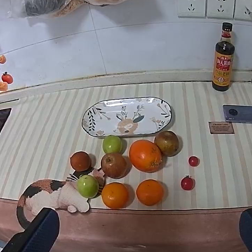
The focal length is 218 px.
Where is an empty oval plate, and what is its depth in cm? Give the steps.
Pixel: (94, 116)
Opposite edges: (82, 120), (174, 115)
Size in the image = sqrt((174 - 82)**2 + (120 - 115)**2) = 92 px
True size ~ 28.8 cm
Distance from the camera = focal length * true size / size in the image = 218 * 28.8 / 92 = 68.2 cm
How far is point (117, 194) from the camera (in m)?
0.482
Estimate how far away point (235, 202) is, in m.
0.488
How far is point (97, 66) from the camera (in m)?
0.739
